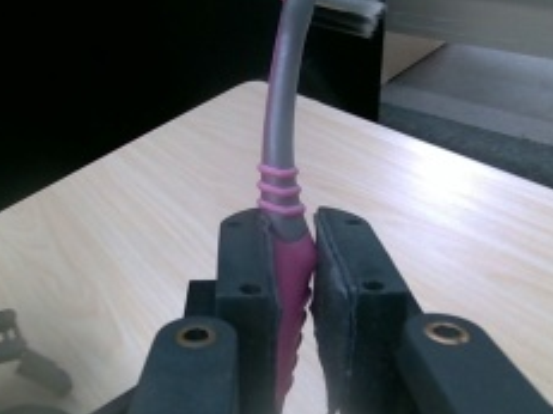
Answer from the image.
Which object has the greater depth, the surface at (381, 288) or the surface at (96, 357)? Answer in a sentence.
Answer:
Looking at the surface at (381, 288) and the surface at (96, 357), the one further back is the surface at (96, 357).
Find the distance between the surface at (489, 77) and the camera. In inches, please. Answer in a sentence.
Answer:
In this image, the depth of the surface at (489, 77) is roughly 80.6 inches.
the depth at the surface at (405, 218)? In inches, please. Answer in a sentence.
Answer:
Along the camera's viewing axis, the surface at (405, 218) is 17.6 inches out.
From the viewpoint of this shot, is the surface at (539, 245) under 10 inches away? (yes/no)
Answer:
no
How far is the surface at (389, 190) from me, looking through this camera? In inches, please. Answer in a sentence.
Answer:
The z-distance from the camera to the surface at (389, 190) is 18.9 inches.
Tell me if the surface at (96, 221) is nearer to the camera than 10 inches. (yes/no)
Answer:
no
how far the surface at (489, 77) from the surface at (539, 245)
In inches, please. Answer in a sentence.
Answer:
Going straight from the surface at (489, 77) to the surface at (539, 245) covers 72.3 inches.
